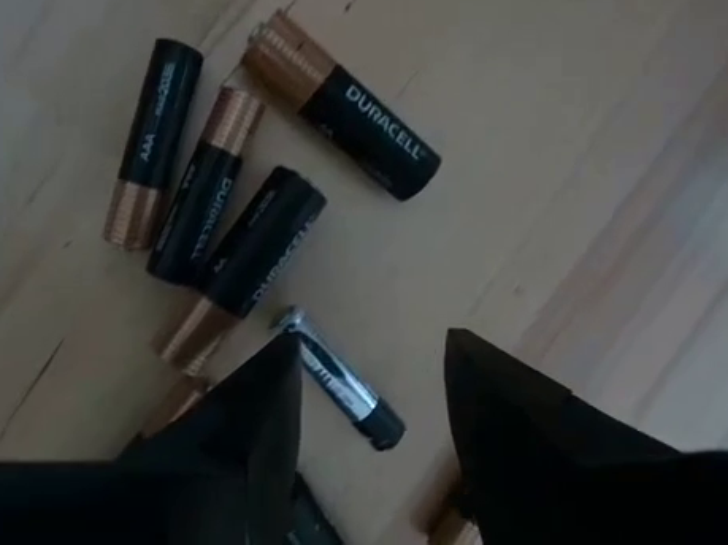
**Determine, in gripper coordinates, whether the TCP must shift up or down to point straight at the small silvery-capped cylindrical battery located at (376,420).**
Down.

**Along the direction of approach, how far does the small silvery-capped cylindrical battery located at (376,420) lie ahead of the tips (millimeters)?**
8 mm.

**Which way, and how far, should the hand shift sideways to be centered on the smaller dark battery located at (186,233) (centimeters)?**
Left: 4 cm.

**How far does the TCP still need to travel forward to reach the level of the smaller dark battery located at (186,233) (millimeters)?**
6 mm.

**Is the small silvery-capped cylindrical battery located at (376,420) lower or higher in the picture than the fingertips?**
Lower.

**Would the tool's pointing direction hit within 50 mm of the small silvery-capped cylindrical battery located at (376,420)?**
Yep.

